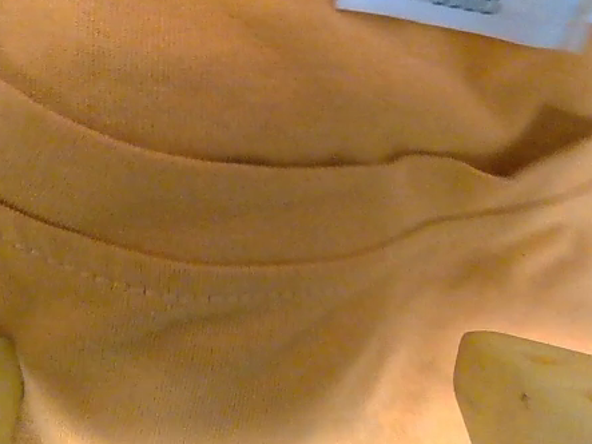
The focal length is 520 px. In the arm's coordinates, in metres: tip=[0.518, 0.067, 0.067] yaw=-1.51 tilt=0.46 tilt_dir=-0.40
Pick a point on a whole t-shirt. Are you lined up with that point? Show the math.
Whole t-shirt: at (104, 138)
Where the gripper would land: (228, 342)
Offset right in the picture ≈ -0.023 m
Offset up in the picture ≈ 0.040 m
Picture right, in the arm's axes = (cos(yaw), sin(yaw)) = (cos(-1.51), sin(-1.51)) = (0.061, -0.998)
Picture up, in the arm's axes = (-sin(yaw), cos(yaw)) = (0.998, 0.061)
Move = offset right × picture right + offset up × picture up = -0.023 × (0.061, -0.998) + 0.040 × (0.998, 0.061) = (0.039, 0.025) m
Target = tip + move = (0.518, 0.067) + (0.039, 0.025) = (0.557, 0.092) m
Length of the move = √(0.039² + 0.025²) = 0.046 m
Lined up (within 0.02 m)? 0.046 ≥ 0.02, so no
